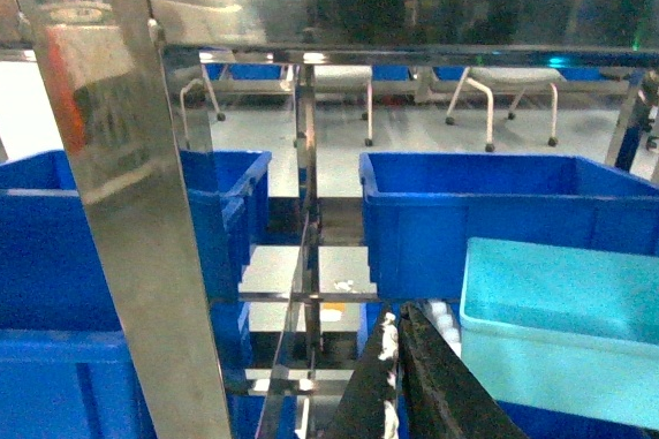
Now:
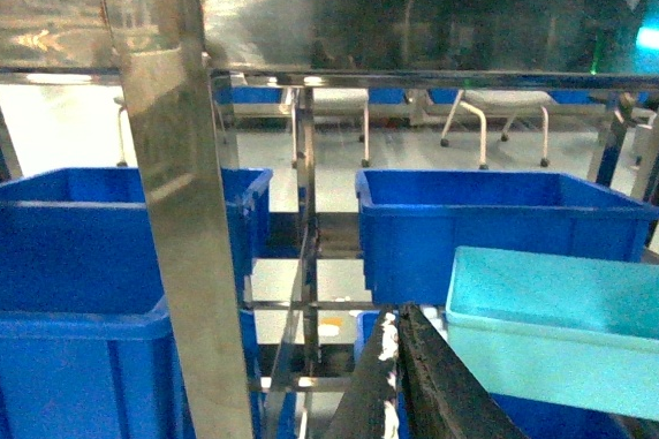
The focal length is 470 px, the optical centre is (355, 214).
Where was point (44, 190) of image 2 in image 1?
[28, 176]
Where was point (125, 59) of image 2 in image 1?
[39, 30]
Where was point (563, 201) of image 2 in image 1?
[581, 187]
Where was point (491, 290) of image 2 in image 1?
[505, 285]
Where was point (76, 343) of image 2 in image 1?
[40, 367]
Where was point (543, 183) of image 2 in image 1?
[558, 167]
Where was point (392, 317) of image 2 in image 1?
on the gripper
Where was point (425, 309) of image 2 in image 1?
[434, 304]
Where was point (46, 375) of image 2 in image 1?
[8, 400]
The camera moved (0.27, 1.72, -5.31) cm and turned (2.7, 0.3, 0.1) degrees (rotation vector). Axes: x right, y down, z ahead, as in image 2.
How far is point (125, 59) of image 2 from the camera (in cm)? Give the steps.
Match in image 1: (39, 30)
Lens distortion: small
Corrected for the turn = (39, 30) rotated by (-2.7, -0.3, -0.1) degrees = (41, 55)
Parallax in x = 41 - 125 = -84 px
Pixels from centre = 41 - 355 = -314 px
Depth = (focal length · move right - pixels from centre · move ahead) / parallax = (470 · 0.27 - (-314) · (-5.31)) / (-84) = (126.9 - 1667.34) / (-84) = -1540.44 / (-84) = 18.3 cm
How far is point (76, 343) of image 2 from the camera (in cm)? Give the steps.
Match in image 1: (40, 367)
Lens distortion: small
Corrected for the turn = (40, 367) rotated by (-2.7, -0.3, -0.1) degrees = (31, 393)
Parallax in y = 393 - 343 = 50 px
Pixels from centre = 393 - 214 = 179 px
Depth = (focal length · move down - pixels from centre · move ahead) / parallax = (470 · 1.72 - 179 · (-5.31)) / 50 = (808.4 - (-950.49)) / 50 = 1758.89 / 50 = 35.2 cm
